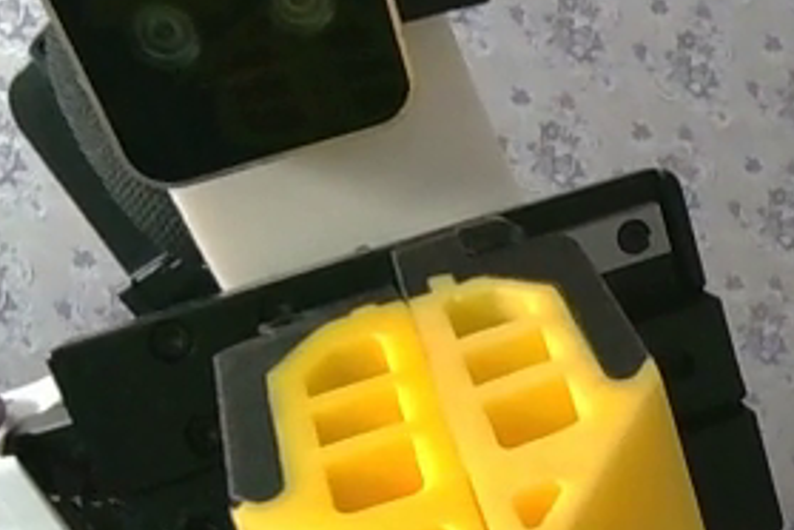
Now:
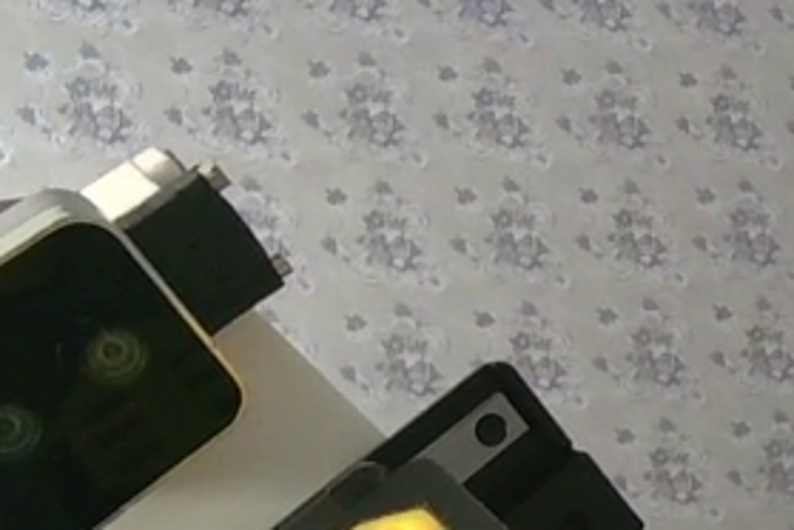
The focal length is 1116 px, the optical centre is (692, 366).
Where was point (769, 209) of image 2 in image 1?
out of view
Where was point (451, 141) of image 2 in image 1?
out of view
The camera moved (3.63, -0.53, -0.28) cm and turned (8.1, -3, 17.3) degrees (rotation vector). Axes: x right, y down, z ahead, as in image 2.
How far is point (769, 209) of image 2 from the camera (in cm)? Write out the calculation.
Same point in image 1: out of view, so can't triangulate
Estimated depth ≈ 83.8 cm
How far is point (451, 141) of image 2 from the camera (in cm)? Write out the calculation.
Same point in image 1: out of view, so can't triangulate
Estimated depth ≈ 77.9 cm
